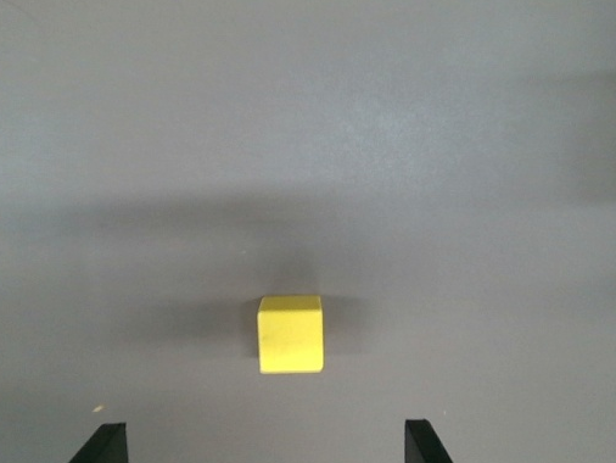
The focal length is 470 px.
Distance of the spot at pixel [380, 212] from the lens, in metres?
around 0.388 m

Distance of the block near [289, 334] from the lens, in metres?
around 0.352 m

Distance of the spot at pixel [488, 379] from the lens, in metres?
around 0.404 m

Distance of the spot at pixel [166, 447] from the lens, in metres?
around 0.412 m

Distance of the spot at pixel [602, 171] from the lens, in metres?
around 0.384 m

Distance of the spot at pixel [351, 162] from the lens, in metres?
around 0.383 m

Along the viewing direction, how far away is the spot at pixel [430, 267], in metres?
around 0.393 m

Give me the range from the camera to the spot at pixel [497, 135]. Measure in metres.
around 0.381 m

